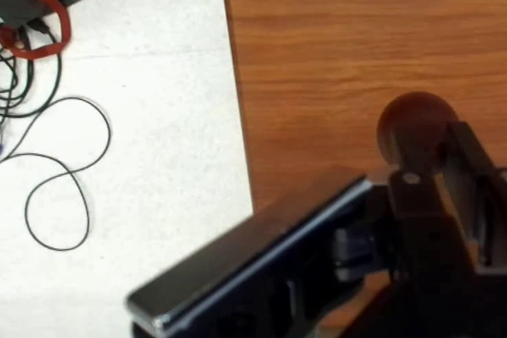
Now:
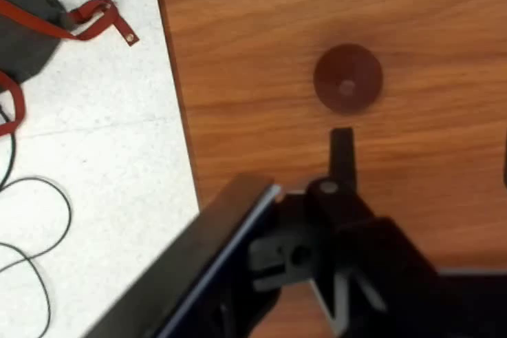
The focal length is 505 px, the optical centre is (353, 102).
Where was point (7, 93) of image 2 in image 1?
[54, 15]
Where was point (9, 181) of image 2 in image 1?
[55, 99]
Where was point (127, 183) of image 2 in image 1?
[162, 109]
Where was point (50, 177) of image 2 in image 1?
[92, 99]
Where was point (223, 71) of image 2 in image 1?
out of view
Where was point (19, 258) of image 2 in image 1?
[62, 171]
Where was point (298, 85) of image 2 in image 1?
[333, 4]
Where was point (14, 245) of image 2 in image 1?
[58, 159]
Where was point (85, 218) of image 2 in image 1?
[123, 139]
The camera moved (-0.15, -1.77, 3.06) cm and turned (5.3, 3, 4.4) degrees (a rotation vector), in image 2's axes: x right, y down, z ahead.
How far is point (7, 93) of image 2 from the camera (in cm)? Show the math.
In image 1: (54, 15)
Lens distortion: small
Corrected for the turn = (54, 15) rotated by (-5.3, -3, -4.4) degrees = (16, 85)
Disparity in x = 16 - 7 = 9 px, too small to triangulate
Estimated depth ≈ 99.5 cm
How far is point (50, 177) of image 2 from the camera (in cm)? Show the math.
In image 1: (92, 99)
Lens distortion: small
Corrected for the turn = (92, 99) rotated by (-5.3, -3, -4.4) degrees = (58, 168)
Disparity in y = 168 - 177 = -9 px, too small to triangulate
Estimated depth ≈ 103.9 cm
